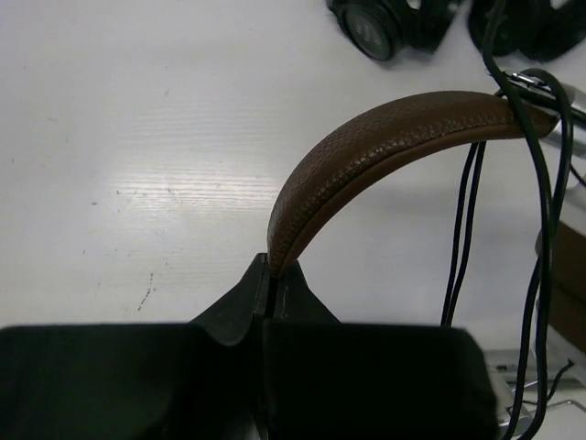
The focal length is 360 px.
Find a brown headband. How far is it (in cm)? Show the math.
Position in the image: (409, 128)
Endpoints: (269, 224), (493, 96)
Size in pixels = sqrt((493 - 269)^2 + (224 - 96)^2) = 258 px
True size ≈ 8.0 cm
Distance = focal length * true size / size in pixels = 360 * 8.0 / 258 = 11.2 cm
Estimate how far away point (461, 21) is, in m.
0.37
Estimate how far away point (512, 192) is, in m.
0.38
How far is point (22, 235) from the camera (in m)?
0.35
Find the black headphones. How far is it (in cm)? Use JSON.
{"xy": [381, 27], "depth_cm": 30.7}
